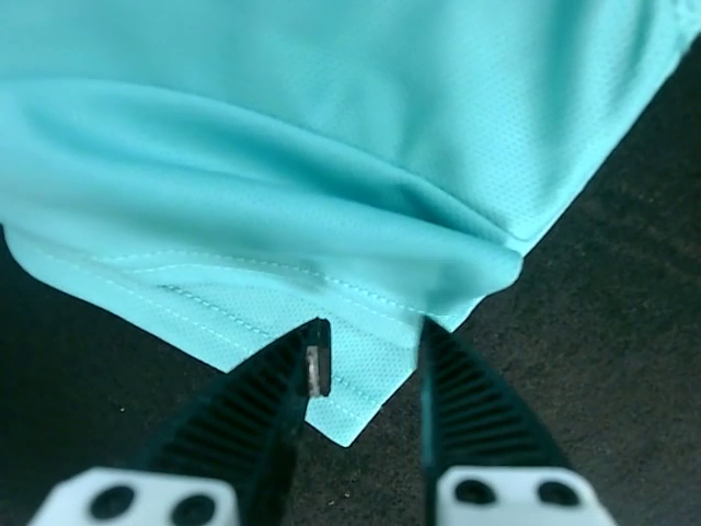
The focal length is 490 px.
### Let me check the distance from the spot at (623, 500) to the spot at (632, 380). Use cm. Return JSON.
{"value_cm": 5.4}

### how far away is the spot at (623, 500) from the camera in this shot
Use cm. Return JSON.
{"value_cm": 17.7}

### Out of the spot at (535, 498) and the spot at (449, 65), which is closer in? Return JSON.
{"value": "spot at (535, 498)"}

### What distance separates the spot at (70, 390) from the spot at (558, 79), in cm? Return JSON.
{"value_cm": 16.6}

### the depth at the spot at (558, 79), in cm? Return JSON.
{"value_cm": 11.0}

### Estimate the camera's range to the spot at (593, 104). Use cm. Return JSON.
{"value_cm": 10.9}

### Between the spot at (449, 65) and the spot at (593, 104), what's the distance, in cm? Return JSON.
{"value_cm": 3.3}

